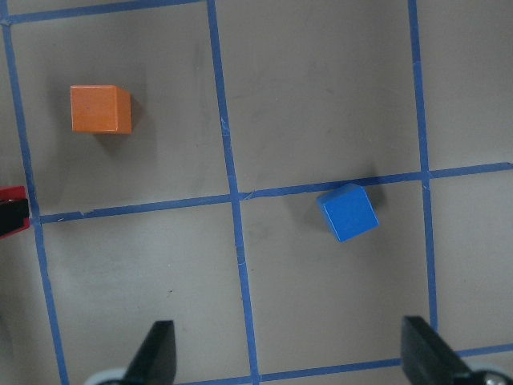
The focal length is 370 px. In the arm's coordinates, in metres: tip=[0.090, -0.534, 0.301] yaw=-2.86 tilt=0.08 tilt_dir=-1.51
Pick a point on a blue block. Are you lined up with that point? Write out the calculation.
Blue block: pixel (346, 208)
Spot straight below the gripper: (264, 230)
Error right in the picture ≈ 0.089 m
Error up in the picture ≈ 0.030 m
Picture right, in the arm's axes = (cos(yaw), sin(yaw)) = (cos(-2.86), sin(-2.86)) = (-0.961, -0.278)
Picture up, in the arm's axes = (-sin(yaw), cos(yaw)) = (0.278, -0.961)
Move = error right * picture right + error up * picture up = 0.089 * (-0.961, -0.278) + 0.030 * (0.278, -0.961) = (-0.077, -0.054) m
New position = tip + move = (0.090, -0.534) + (-0.077, -0.054) = (0.013, -0.588) m
Distance to move = sqrt((-0.077)^2 + (-0.054)^2) = 0.094 m
Lined up (within 0.02 m)? 0.094 >= 0.02, so no
